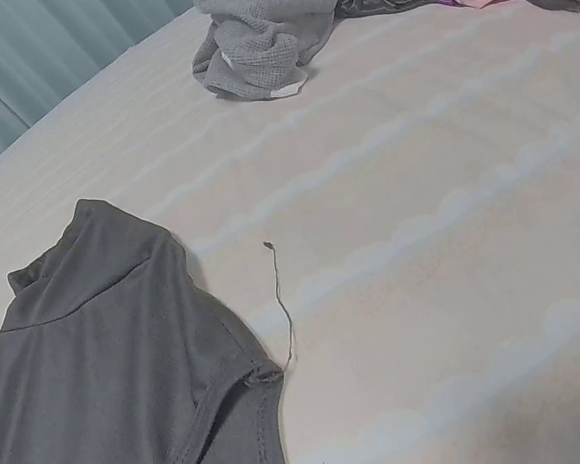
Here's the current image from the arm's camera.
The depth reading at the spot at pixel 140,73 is 67.1cm.
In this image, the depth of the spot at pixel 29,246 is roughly 34.6cm.
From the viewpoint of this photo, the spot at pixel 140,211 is 29.5cm away.
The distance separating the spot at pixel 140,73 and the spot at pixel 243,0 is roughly 43.0cm.
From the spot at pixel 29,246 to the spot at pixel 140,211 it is 18.6cm.
